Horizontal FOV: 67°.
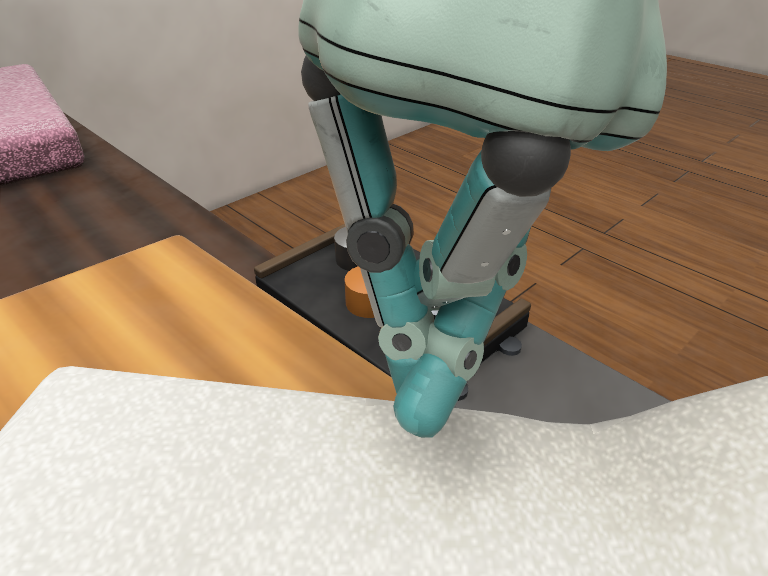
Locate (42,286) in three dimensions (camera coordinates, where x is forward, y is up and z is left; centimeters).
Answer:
(37.7, 0.1, 22.2)

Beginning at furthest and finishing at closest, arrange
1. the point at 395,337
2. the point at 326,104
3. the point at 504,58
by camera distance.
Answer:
the point at 395,337
the point at 326,104
the point at 504,58

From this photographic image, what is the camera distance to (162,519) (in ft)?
0.63

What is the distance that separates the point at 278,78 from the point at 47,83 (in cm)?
77.4

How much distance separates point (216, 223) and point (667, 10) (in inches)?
159.65

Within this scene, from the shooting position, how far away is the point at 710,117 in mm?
2912

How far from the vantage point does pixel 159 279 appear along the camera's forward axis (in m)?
0.39

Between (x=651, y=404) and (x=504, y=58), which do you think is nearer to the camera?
(x=504, y=58)

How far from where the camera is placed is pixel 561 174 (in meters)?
0.13

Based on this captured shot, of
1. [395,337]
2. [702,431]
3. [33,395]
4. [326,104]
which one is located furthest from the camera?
[33,395]

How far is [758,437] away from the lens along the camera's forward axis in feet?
0.66

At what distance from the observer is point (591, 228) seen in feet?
6.76

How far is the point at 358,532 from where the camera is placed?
0.628 feet

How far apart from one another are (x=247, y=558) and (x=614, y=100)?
0.17 metres

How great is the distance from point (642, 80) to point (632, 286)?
70.91 inches

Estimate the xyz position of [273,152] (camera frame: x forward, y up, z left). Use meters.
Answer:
(2.241, 0.524, 0.427)

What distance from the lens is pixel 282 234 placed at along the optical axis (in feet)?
6.64

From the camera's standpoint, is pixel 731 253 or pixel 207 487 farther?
pixel 731 253

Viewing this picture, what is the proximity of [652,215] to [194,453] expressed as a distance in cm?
221.7

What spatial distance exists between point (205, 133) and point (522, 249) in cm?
199.6

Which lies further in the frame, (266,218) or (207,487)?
(266,218)

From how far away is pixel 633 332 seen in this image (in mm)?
1619

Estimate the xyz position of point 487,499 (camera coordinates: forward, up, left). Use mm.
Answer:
(205, -75, -37)
